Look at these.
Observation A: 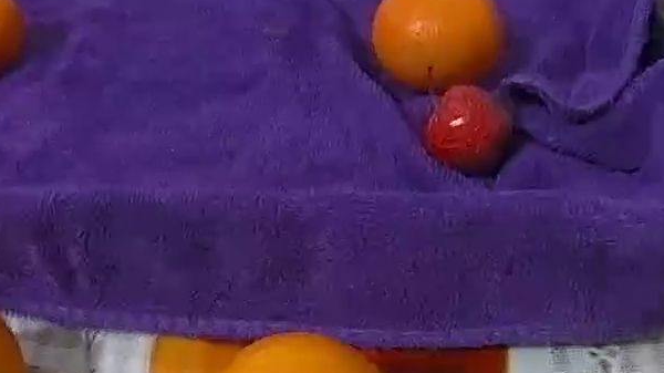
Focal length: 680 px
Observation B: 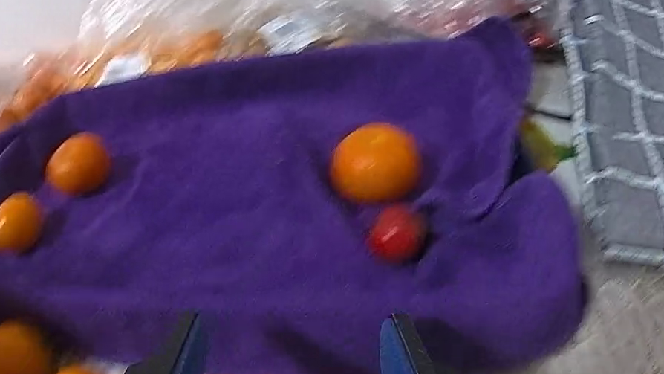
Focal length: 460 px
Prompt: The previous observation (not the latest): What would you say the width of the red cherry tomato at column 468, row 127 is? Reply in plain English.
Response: Around 0.02 meters, I'd say.

